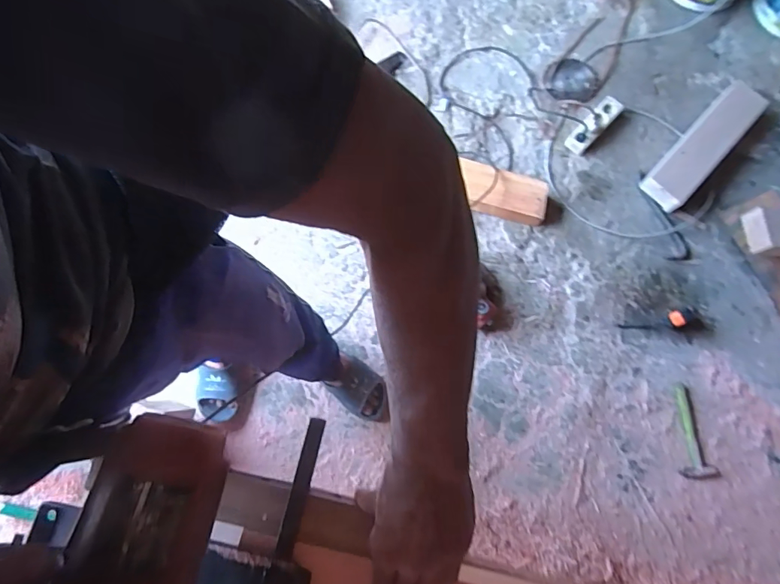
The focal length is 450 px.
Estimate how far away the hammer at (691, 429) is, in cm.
121.0
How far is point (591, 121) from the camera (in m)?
1.356
